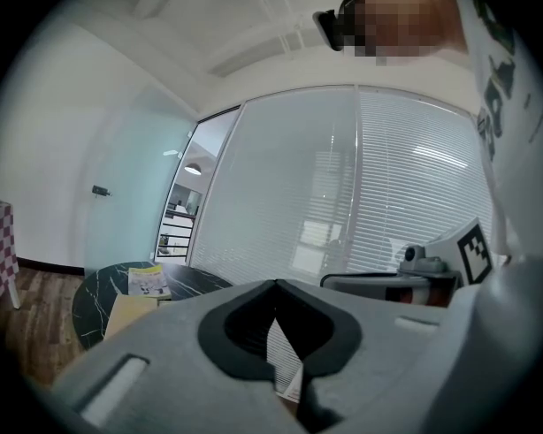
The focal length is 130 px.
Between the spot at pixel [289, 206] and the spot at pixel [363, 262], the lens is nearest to the spot at pixel [363, 262].
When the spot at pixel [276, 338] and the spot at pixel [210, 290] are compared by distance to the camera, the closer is the spot at pixel [276, 338].
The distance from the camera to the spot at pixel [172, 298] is 0.458 metres.
